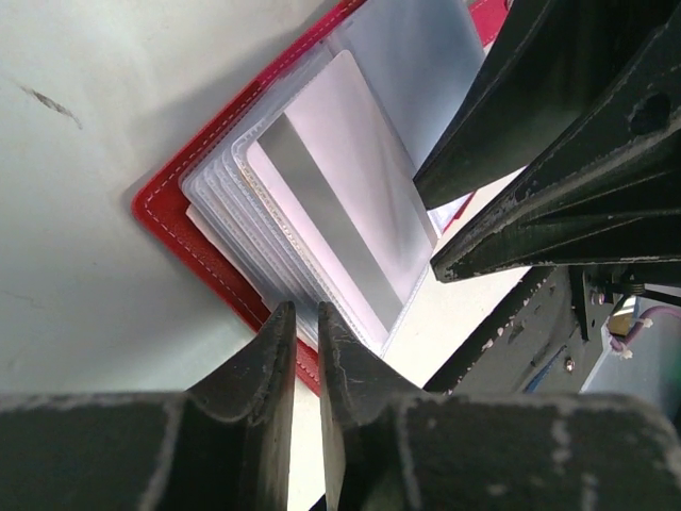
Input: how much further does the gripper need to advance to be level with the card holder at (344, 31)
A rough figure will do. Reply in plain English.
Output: 7 centimeters.
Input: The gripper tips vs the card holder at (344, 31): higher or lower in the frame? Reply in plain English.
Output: In the frame, the gripper tips appear lower than the card holder at (344, 31).
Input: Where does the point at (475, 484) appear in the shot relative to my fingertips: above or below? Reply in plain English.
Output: In the shot, the point at (475, 484) is below the fingertips.
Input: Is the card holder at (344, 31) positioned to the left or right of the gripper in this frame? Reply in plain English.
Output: It's right for the card holder at (344, 31).
